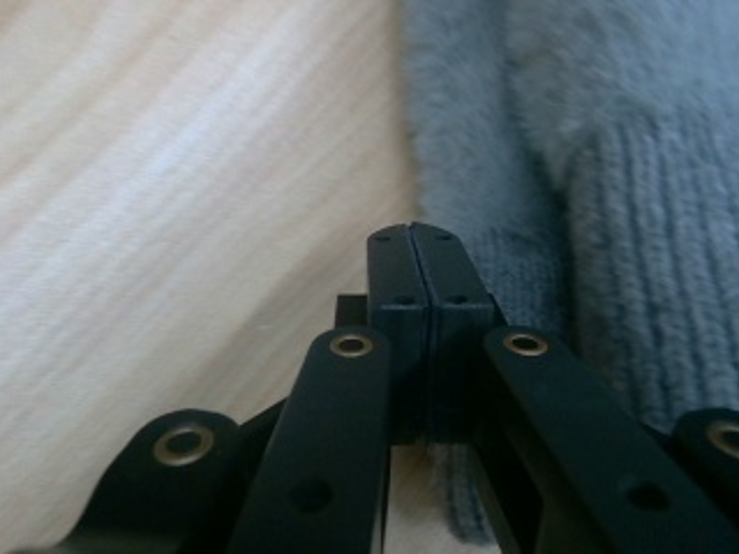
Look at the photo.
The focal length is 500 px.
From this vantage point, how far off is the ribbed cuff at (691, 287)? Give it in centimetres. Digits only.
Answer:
9.2
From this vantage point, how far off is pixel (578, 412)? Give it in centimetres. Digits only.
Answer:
6.1
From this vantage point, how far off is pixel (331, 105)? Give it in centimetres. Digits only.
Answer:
13.7
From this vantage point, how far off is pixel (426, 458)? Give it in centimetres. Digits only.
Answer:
11.1
